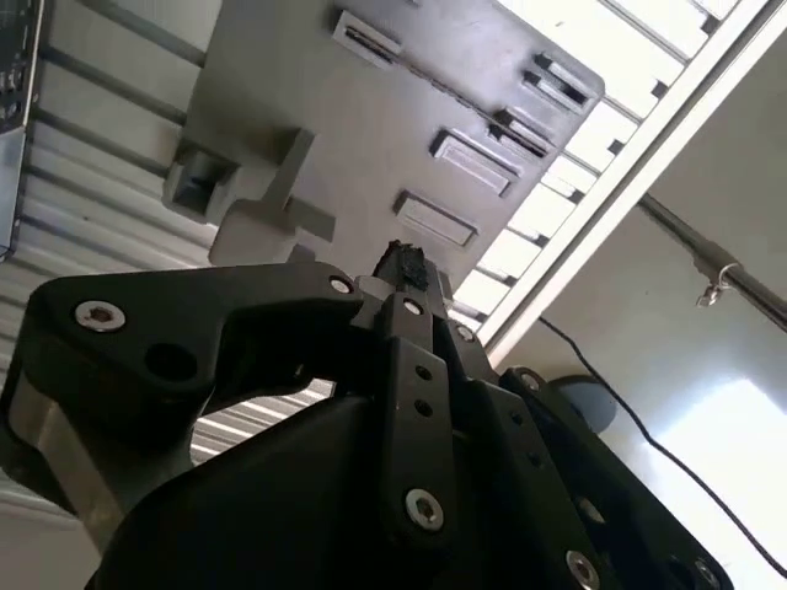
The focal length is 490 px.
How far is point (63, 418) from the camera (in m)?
0.067
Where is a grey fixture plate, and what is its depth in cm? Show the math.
Location: (285, 73)
Edge pixels: (187, 117), (559, 150)
Apparent size = √((559 - 187)² + (150 - 117)²) = 373 px
Real size ≈ 23.5 cm
Depth = focal length × real size / apparent size = 490 × 23.5 / 373 = 30.9 cm
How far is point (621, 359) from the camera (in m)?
1.473
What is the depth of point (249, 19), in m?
0.270
